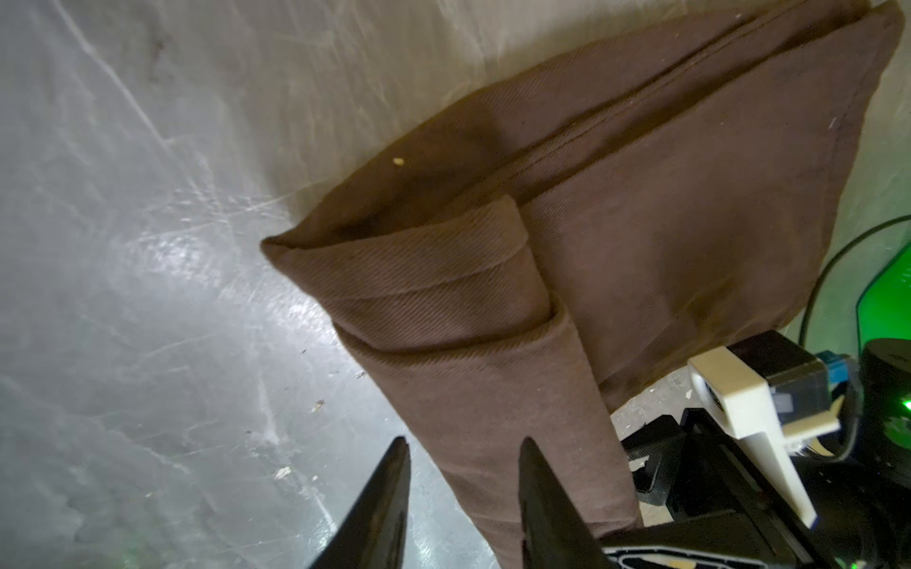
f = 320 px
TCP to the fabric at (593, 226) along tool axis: 10.3cm
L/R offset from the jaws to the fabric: 7.3cm to the right
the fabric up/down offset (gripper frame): 3.3cm up
